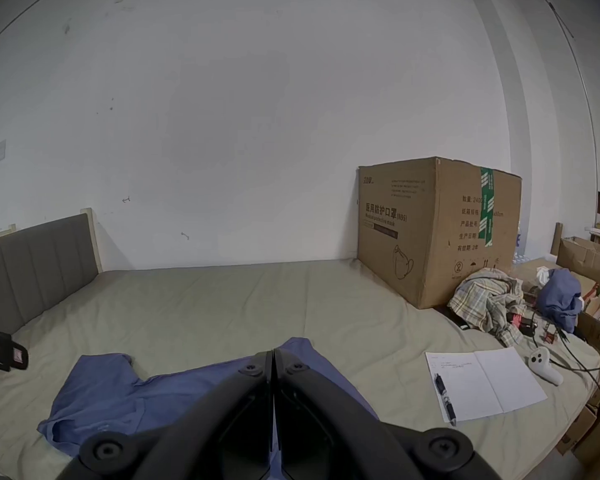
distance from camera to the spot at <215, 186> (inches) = 43.5
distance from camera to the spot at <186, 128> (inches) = 39.8
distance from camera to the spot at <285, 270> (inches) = 42.8
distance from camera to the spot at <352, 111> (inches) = 43.7
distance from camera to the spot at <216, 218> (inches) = 44.9
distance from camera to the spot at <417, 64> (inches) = 41.9
